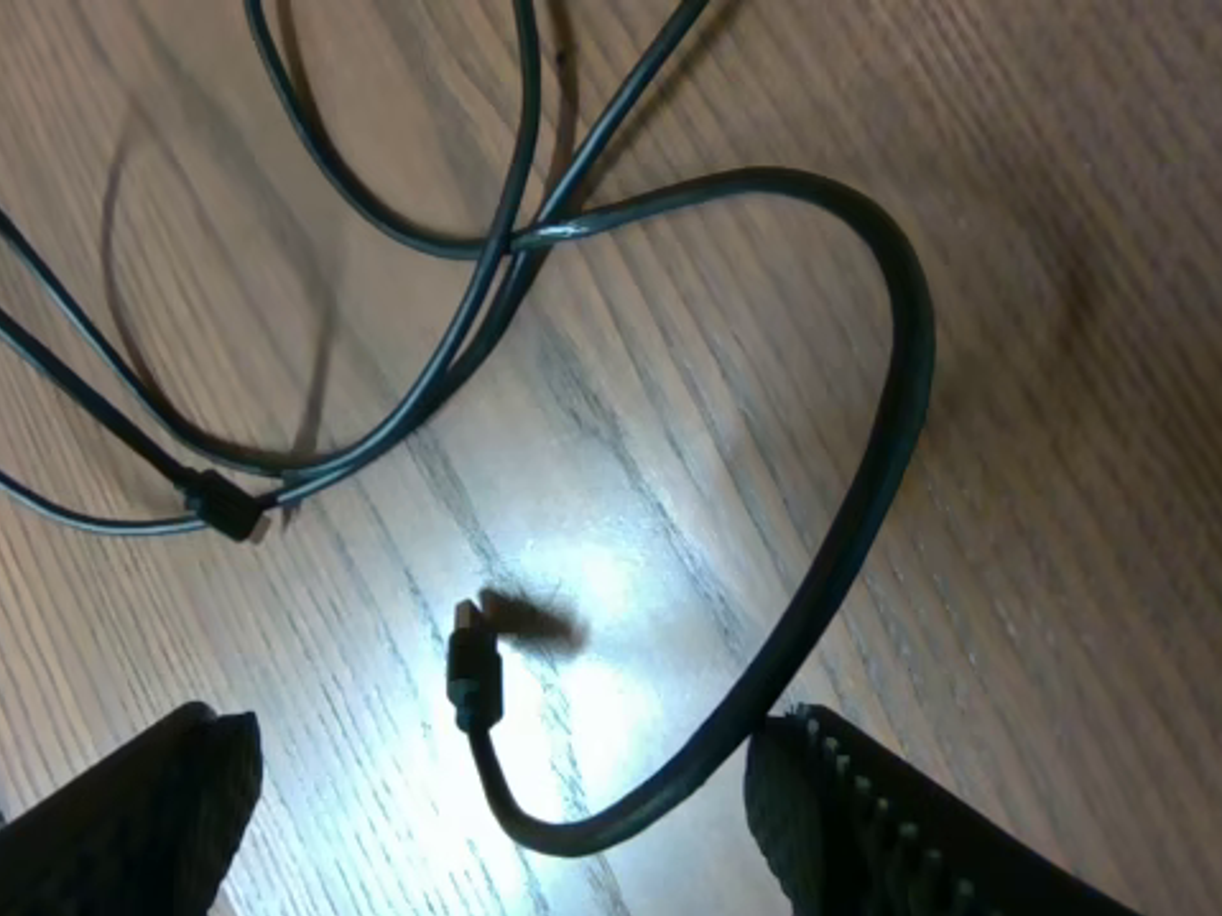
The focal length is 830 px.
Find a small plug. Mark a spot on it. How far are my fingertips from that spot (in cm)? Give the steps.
Where the fingertips would meet: pixel (497, 753), depth ~ 9.5 cm
Small plug: pixel (475, 649), depth ~ 19.1 cm
Ahead = object depth - fingertip depth = 19.1 - 9.5 = 9.6 cm
Right of the fingertips ~ -0.6 cm
Down from the fingertips ~ 1.0 cm
Total distance = sqrt(ahead**2 + right**2 + down**2) = sqrt(9.6**2 + (-0.6)**2 + 1.0**2) = 9.7 cm
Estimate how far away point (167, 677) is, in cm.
24.9
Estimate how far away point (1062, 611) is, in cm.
15.7
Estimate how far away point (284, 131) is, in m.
0.221
